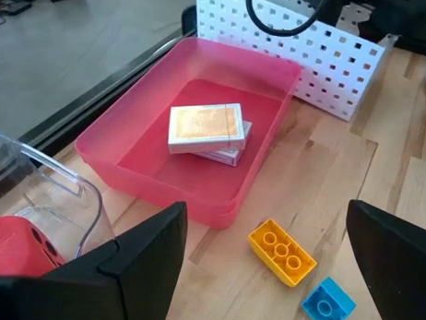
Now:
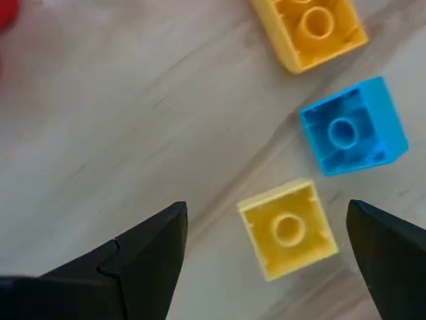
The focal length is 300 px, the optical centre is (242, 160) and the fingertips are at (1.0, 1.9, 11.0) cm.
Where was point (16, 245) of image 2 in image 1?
out of view
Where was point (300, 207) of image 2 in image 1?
out of view
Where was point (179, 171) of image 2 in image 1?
out of view
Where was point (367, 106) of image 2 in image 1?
[328, 293]
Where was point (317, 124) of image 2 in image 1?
[311, 308]
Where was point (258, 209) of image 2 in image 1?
out of view
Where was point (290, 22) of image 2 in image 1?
[282, 265]
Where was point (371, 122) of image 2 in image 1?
[333, 300]
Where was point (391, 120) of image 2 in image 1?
[342, 295]
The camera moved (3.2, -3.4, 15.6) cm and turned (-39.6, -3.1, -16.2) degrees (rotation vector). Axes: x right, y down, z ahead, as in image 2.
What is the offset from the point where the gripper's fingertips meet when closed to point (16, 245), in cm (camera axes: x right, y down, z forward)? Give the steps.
In image 1: out of view, so can't triangulate
Depth: about 13.4 cm
Right of the camera: about -10.3 cm
Down from the camera: about 3.9 cm
Offset = (right, down, depth) - fingertips = (-10.3, 3.9, 13.4) - (1.0, 1.9, 11.0) = (-11.3, 2.0, 2.4) cm
If I closed now, would that point be between the fingertips? no
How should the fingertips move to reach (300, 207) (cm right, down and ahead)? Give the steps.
In image 1: out of view, so can't triangulate
Depth: about 12.3 cm
Right of the camera = (x - centre x) * depth / focal length = (300 - 242) * 12.3 / 300 = 2.4 cm
Down from the camera = (y - centre y) * depth / focal length = (207 - 160) * 12.3 / 300 = 1.9 cm
Offset = (right, down, depth) - fingertips = (2.4, 1.9, 12.3) - (1.0, 1.9, 11.0) = (1.4, 0.0, 1.3) cm
If I closed now, would that point be between the fingertips? maybe
